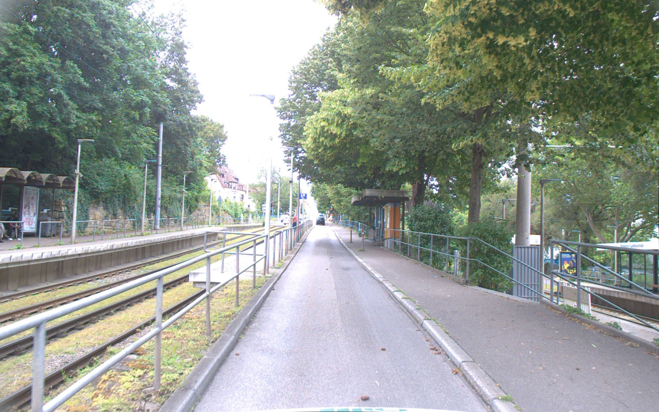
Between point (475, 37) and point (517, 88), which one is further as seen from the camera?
point (517, 88)

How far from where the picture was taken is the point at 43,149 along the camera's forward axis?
1002 inches

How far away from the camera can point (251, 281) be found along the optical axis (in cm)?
1173

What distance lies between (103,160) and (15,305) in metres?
23.2

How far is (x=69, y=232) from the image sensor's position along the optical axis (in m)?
27.2

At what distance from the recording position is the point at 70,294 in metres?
16.1

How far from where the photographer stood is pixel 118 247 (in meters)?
24.3

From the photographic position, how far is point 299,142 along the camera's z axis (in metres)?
29.1

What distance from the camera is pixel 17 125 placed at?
21.2 meters

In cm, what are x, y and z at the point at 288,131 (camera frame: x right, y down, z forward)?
(-254, -369, 3023)

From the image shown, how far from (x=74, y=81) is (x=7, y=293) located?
10733mm

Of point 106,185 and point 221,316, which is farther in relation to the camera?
point 106,185

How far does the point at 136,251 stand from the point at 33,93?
934 cm

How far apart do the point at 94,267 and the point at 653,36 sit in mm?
22822

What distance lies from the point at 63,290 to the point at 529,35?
54.0 ft

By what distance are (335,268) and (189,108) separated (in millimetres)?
32743

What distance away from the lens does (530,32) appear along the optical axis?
506cm

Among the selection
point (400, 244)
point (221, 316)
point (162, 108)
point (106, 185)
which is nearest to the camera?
point (221, 316)

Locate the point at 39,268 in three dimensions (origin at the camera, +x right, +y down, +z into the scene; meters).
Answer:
(-10.11, 2.14, 18.94)

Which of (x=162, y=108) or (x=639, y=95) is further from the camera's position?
(x=162, y=108)

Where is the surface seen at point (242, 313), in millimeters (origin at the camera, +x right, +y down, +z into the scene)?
(-1323, 1516, 7934)

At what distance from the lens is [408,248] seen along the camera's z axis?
25331mm

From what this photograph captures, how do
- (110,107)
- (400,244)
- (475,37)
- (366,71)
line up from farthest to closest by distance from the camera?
1. (110,107)
2. (400,244)
3. (366,71)
4. (475,37)
